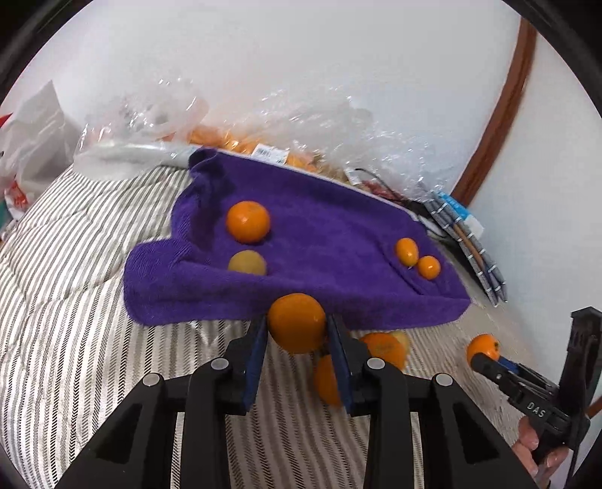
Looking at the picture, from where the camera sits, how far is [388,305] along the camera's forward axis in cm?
17.7

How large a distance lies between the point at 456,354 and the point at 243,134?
45.8 centimetres

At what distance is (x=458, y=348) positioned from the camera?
0.217 m

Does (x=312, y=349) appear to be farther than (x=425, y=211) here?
No

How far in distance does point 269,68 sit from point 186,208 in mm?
359

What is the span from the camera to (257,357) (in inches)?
3.49

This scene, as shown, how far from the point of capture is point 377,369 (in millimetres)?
72

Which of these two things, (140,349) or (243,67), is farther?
(243,67)

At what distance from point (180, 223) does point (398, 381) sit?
0.161 m

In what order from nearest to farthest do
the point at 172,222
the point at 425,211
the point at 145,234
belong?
the point at 172,222 → the point at 145,234 → the point at 425,211

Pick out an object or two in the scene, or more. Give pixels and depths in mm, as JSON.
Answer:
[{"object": "yellowish fruit", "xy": [247, 262], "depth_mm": 160}, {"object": "purple towel", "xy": [320, 241], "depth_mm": 256}]

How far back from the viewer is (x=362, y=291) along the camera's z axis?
0.167 meters

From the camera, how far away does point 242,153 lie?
1.125 ft

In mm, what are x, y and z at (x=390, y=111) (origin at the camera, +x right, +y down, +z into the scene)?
(216, -348, 426)

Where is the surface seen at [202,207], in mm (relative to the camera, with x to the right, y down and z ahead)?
(-81, -45, 183)

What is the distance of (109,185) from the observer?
198mm

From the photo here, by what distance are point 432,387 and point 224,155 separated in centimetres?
30.2

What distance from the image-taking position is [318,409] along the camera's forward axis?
0.412ft
